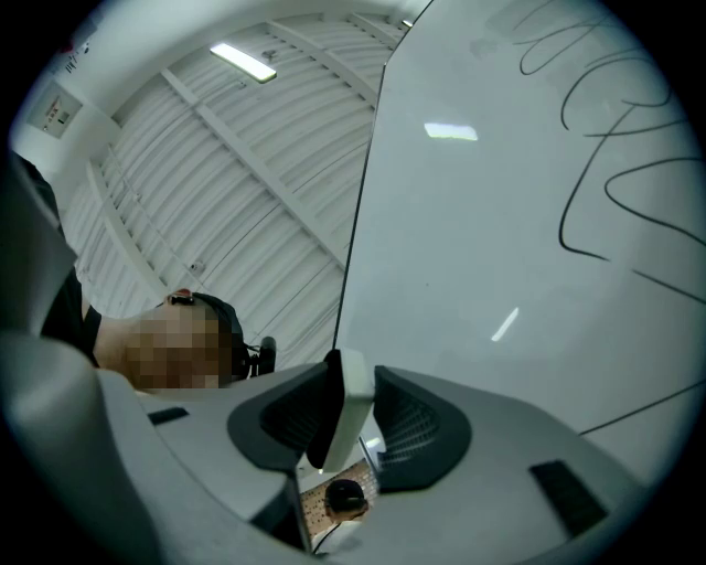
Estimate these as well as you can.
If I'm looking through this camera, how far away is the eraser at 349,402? 9.3 centimeters
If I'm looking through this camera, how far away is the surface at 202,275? 127.4 centimeters
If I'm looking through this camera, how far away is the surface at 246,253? 139.7 centimeters
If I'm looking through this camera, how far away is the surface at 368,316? 28.5 centimeters
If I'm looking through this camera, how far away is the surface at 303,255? 157.9 centimeters
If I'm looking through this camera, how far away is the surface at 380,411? 9.0 centimeters
